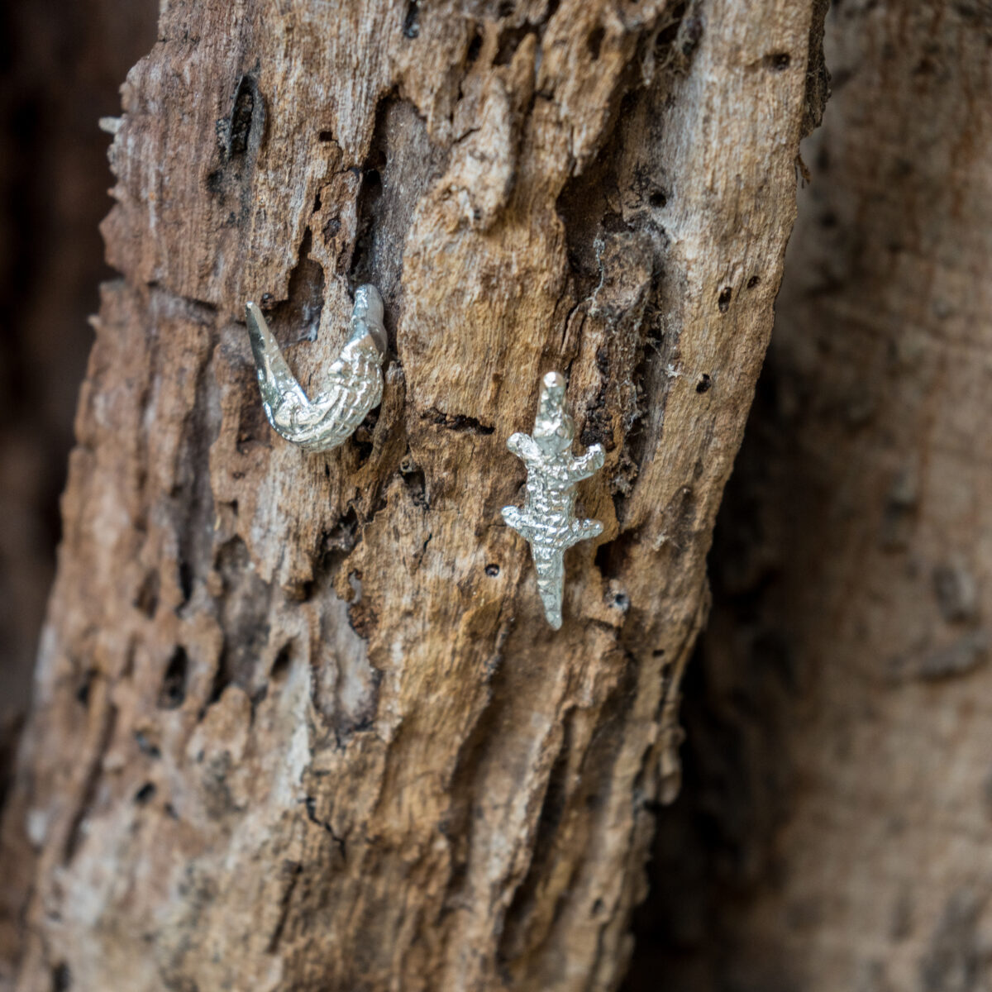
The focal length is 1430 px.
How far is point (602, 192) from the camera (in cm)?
9.2
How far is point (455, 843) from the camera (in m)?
0.106
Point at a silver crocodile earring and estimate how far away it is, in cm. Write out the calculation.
Position in the image: (552, 493)
Edge pixels: (552, 372), (552, 626)
Size in the image = 626 - 372 = 254 px
Real size: about 1.6 cm
Distance = focal length * real size / size in the image = 1430 * 1.6 / 254 = 9.0 cm
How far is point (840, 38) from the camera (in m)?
0.118
